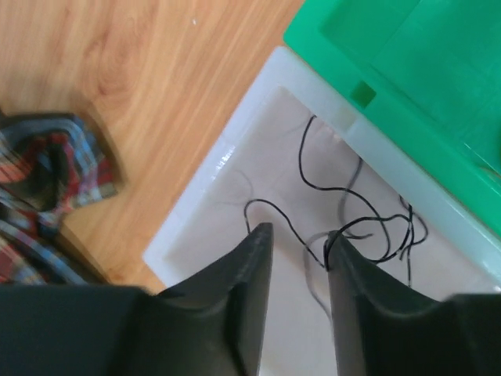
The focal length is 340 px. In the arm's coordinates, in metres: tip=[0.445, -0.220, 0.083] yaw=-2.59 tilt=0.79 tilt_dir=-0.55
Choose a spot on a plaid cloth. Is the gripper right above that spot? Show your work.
Plaid cloth: pixel (35, 164)
Going straight down, the gripper lands at: (339, 207)
Gap right in the image ~ -0.245 m
Gap up in the image ~ 0.014 m
Image right, in the arm's axes = (cos(yaw), sin(yaw)) = (cos(-2.59), sin(-2.59)) = (-0.852, -0.524)
Image up, in the arm's axes = (-sin(yaw), cos(yaw)) = (0.524, -0.852)
Move = gap right * image right + gap up * image up = -0.245 * (-0.852, -0.524) + 0.014 * (0.524, -0.852) = (0.216, 0.116) m
New position = tip + move = (0.445, -0.220) + (0.216, 0.116) = (0.661, -0.104) m
Length of the move = sqrt(0.216**2 + 0.116**2) = 0.245 m
Lined up (within 0.02 m)? 0.245 >= 0.02, so no
